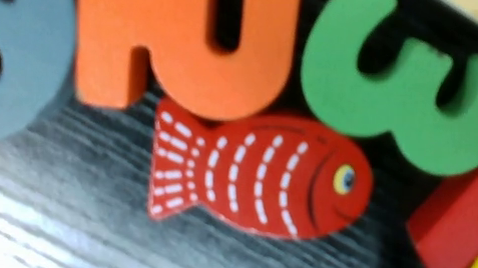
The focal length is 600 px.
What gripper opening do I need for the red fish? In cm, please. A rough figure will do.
2cm
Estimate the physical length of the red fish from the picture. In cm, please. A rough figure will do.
4cm
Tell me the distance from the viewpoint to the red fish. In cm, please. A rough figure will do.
11cm
